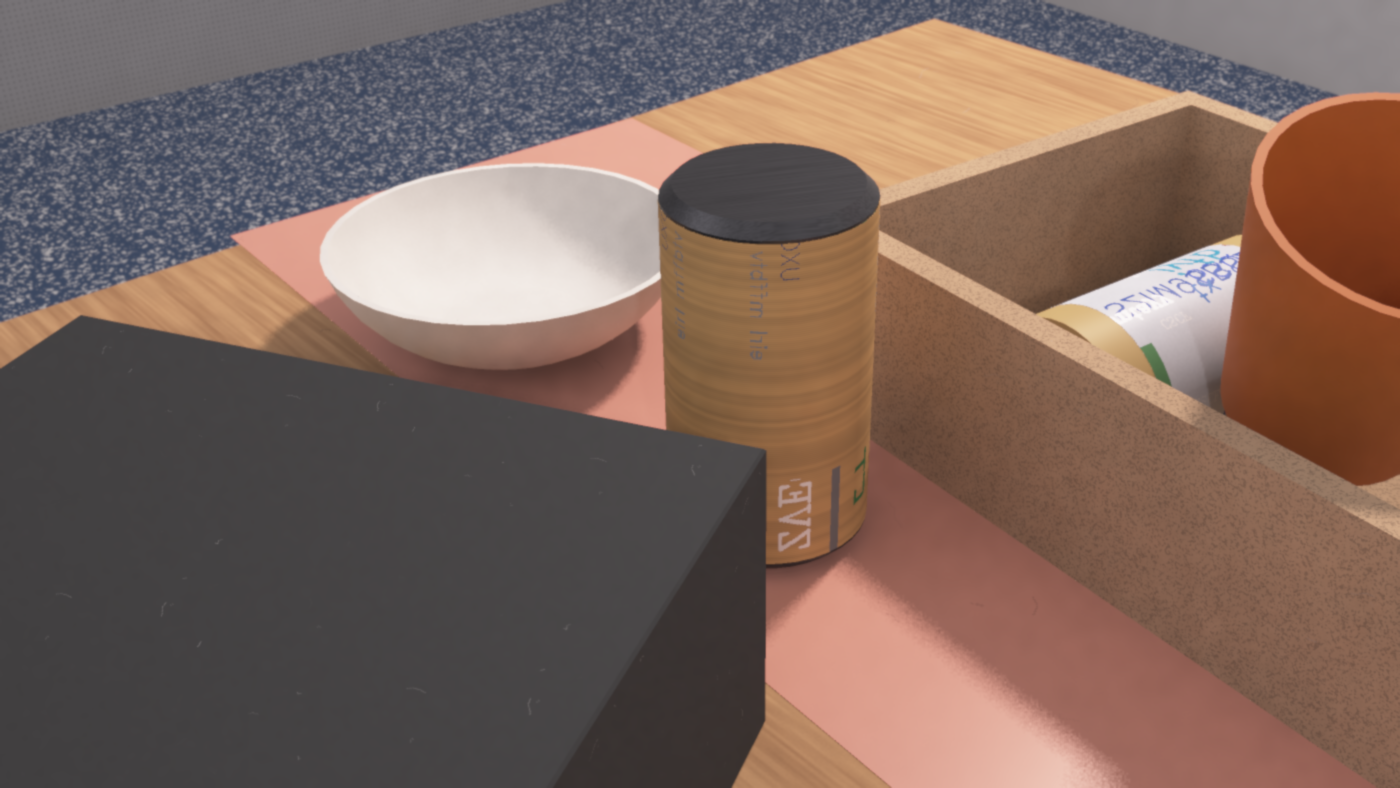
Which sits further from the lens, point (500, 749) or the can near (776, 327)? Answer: The can near (776, 327), it's more distant.
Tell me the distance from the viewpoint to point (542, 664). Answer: Around 325 mm.
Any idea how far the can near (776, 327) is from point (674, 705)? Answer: About 132 mm.
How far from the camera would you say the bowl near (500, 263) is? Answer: Roughly 674 mm from the viewpoint.
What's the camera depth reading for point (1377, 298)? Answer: Maybe 497 mm.
